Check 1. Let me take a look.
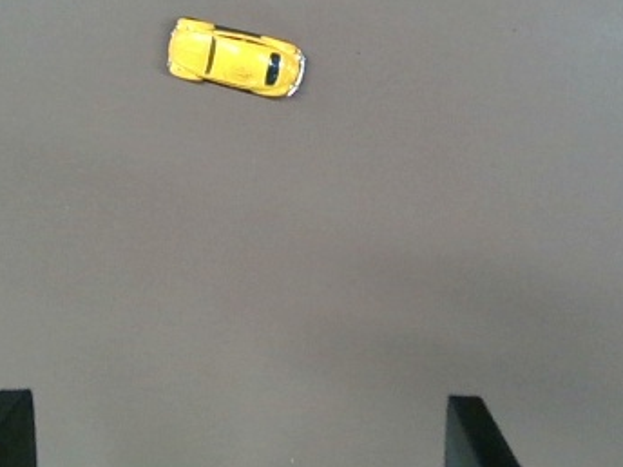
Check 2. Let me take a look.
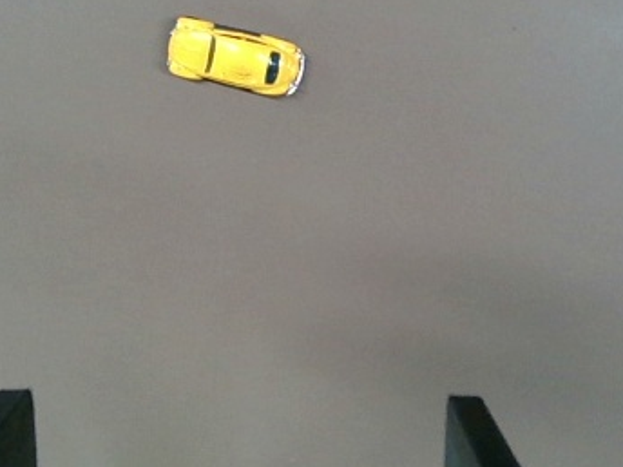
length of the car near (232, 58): 10.9 centimeters
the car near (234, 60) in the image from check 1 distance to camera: 54.5 centimeters
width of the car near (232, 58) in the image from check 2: 4.4 centimeters
